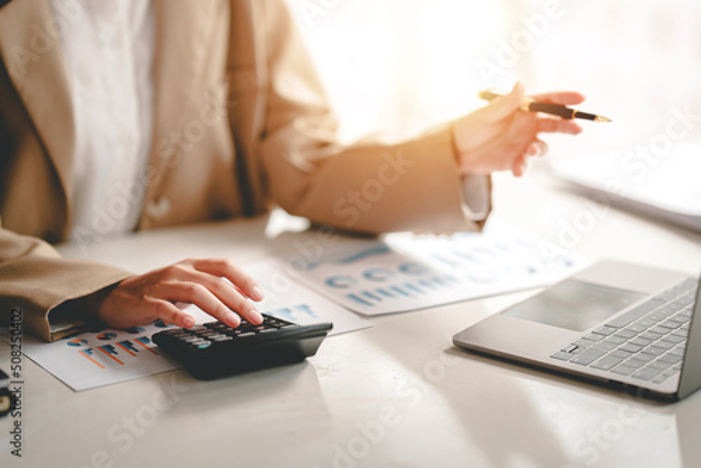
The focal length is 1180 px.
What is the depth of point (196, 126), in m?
1.407
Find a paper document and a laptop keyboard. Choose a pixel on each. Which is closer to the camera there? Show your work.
Paper document: at (433, 268), depth ≈ 125.1 cm
Laptop keyboard: at (640, 338), depth ≈ 100.6 cm
Depths: 100.6 < 125.1
Closer: laptop keyboard
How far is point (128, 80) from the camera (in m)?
1.337
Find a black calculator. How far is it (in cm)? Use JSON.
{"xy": [240, 345], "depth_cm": 95.2}
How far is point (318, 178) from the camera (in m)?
1.410
